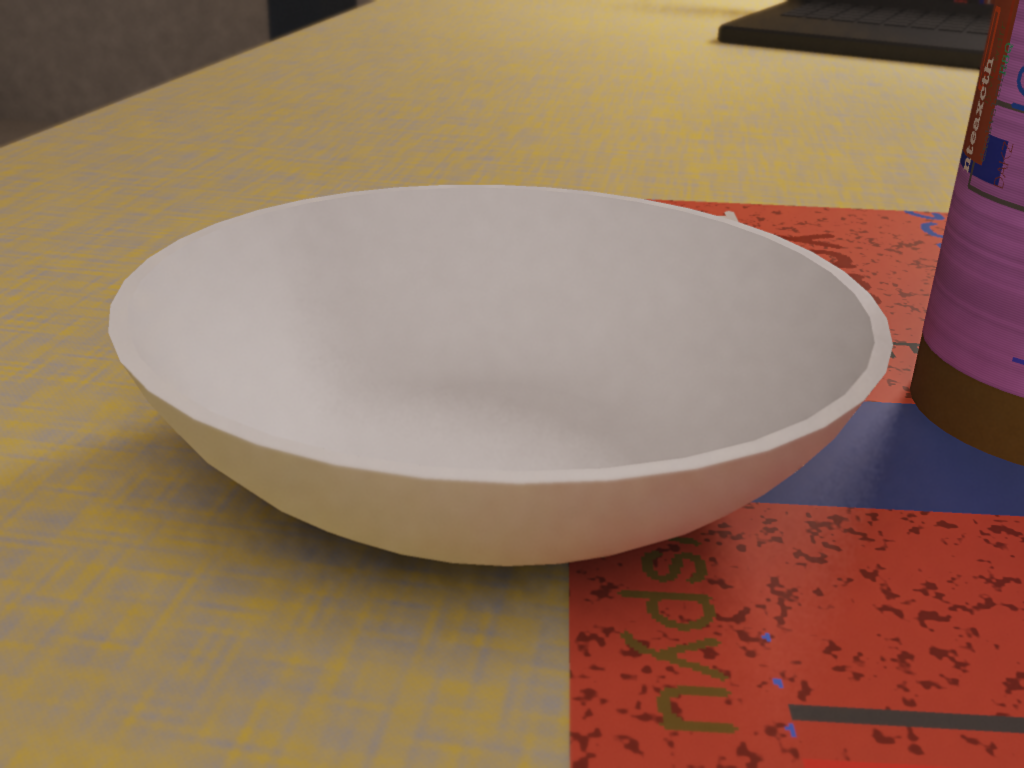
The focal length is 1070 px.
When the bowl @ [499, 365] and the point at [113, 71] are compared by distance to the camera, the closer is the bowl @ [499, 365].
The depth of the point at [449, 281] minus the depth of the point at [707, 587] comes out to 8 centimetres.
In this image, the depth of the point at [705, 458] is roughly 15 centimetres.
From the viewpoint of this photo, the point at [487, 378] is 24 centimetres away.
